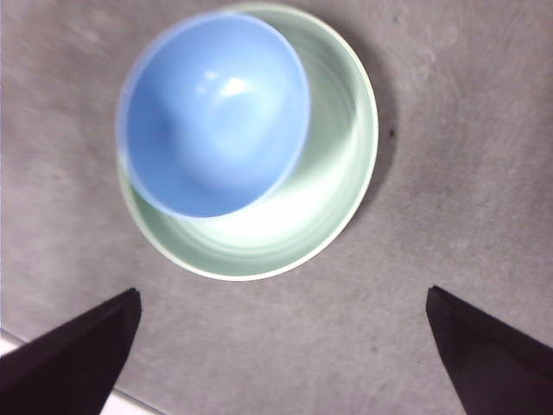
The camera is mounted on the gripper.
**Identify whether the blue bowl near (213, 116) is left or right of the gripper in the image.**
Left

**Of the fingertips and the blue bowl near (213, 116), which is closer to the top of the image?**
The blue bowl near (213, 116)

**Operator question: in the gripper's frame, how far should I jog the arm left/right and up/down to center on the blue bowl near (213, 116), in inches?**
Left: 2.2 in, up: 1.0 in

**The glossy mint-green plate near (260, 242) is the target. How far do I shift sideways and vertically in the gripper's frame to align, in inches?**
Left: 0.7 in, down: 2.3 in

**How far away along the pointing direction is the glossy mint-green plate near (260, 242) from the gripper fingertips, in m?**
About 0.158 m

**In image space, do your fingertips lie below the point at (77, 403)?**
No

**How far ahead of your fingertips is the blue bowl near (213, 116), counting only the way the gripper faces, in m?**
About 0.215 m

